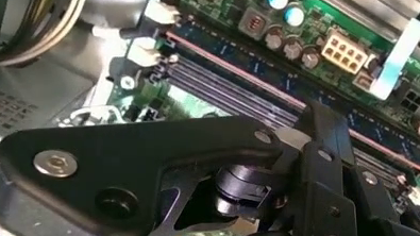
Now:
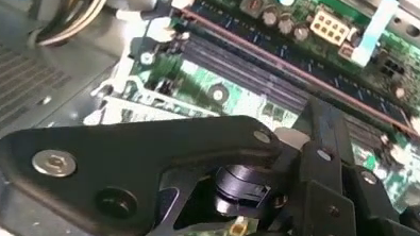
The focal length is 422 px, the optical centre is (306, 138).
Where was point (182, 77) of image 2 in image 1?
[169, 104]
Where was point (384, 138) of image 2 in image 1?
[401, 178]
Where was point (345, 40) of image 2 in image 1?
[361, 68]
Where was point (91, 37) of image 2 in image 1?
[64, 55]
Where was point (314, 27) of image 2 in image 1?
[325, 52]
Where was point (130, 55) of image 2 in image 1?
[109, 78]
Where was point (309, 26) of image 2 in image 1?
[320, 51]
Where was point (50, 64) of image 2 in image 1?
[11, 90]
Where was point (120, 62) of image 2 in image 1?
[97, 85]
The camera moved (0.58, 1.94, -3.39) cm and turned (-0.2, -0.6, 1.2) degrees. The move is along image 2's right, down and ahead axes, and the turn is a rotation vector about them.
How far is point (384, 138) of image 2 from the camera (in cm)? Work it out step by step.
In image 1: (401, 178)
Lens distortion: small
Without the rotation = (401, 178) rotated by (0.2, 0.6, -1.2) degrees = (406, 175)
Parallax in y = 175 - 138 = 37 px
Pixels from centre = 175 - 138 = 37 px
Depth = (focal length * move down - pixels from centre * move ahead) / parallax = (422 * 1.94 - 37 * (-3.39)) / 37 = (818.68 - (-125.43)) / 37 = 944.11 / 37 = 25.5 cm
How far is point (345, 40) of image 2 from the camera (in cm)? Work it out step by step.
In image 1: (361, 68)
Lens distortion: small
Without the rotation = (361, 68) rotated by (0.2, 0.6, -1.2) degrees = (364, 65)
Parallax in y = 65 - 40 = 25 px
Pixels from centre = 65 - 138 = -73 px
Depth = (focal length * move down - pixels from centre * move ahead) / parallax = (422 * 1.94 - (-73) * (-3.39)) / 25 = (818.68 - 247.47) / 25 = 571.21 / 25 = 22.8 cm
